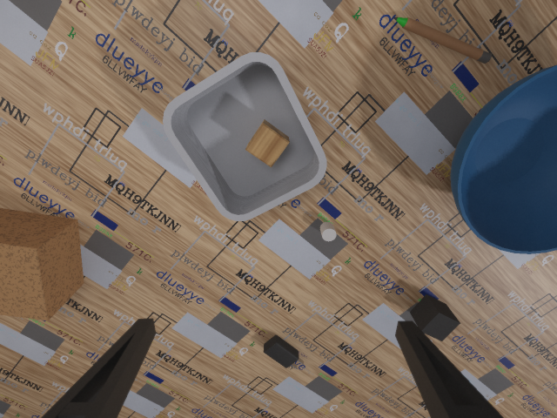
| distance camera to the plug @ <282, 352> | 0.419m. |
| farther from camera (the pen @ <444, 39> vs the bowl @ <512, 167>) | The bowl. |
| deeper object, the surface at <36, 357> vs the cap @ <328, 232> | The surface at <36, 357>. |
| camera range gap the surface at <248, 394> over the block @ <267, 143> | 0.189m. |
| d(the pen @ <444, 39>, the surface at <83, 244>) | 0.446m. |
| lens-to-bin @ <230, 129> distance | 0.314m. |
